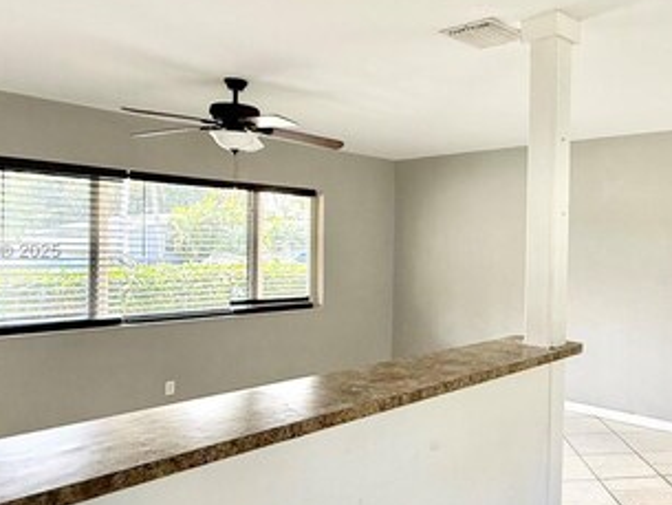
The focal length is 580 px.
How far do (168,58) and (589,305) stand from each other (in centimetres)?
356

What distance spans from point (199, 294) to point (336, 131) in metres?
1.74

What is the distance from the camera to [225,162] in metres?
5.21

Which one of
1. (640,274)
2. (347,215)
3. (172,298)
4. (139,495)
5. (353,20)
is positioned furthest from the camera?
(347,215)

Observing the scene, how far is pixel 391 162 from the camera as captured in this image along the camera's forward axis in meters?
6.41

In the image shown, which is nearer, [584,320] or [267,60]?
[267,60]

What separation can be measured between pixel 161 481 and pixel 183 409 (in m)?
0.28

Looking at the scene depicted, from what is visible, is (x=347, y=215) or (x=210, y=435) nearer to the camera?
(x=210, y=435)

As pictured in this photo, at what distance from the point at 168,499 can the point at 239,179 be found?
426 cm

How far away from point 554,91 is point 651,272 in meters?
2.74

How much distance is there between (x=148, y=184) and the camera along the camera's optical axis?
4.92 m

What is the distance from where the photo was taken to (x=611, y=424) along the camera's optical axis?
4323 mm

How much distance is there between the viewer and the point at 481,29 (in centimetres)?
239

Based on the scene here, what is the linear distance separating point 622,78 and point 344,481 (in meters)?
2.54

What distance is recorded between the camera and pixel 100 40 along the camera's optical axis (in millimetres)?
3082

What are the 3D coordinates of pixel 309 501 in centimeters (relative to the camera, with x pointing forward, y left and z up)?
(148, 4, -61)

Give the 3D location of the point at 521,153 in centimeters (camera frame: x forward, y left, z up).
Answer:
(519, -175, 93)

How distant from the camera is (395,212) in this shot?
6450 millimetres

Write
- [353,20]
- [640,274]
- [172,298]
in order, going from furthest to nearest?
[172,298] → [640,274] → [353,20]

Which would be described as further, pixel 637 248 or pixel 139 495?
pixel 637 248

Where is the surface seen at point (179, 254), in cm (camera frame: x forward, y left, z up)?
(508, 115, -2)

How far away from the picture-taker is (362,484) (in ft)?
5.19

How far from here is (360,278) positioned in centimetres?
621
